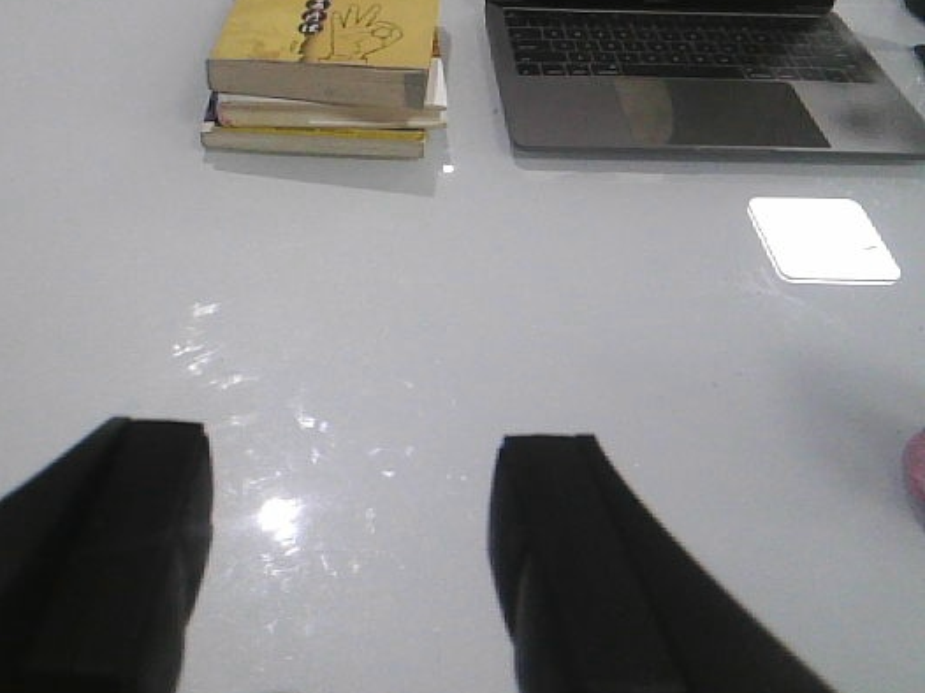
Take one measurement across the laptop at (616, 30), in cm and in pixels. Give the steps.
Physical size ≈ 29.8 cm
Opposite edges: (489, 30), (848, 30)
Size in the image = 848 - 489 = 359 px
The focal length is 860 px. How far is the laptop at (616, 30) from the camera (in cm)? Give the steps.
Distance from the camera = focal length * physical size / size in the image = 860 * 29.8 / 359 = 71.4 cm
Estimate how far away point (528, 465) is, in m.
0.105
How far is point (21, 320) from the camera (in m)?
0.477
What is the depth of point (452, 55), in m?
0.695
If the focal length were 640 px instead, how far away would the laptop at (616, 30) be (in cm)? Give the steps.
Distance from the camera = focal length * physical size / size in the image = 640 * 29.8 / 359 = 53.1 cm
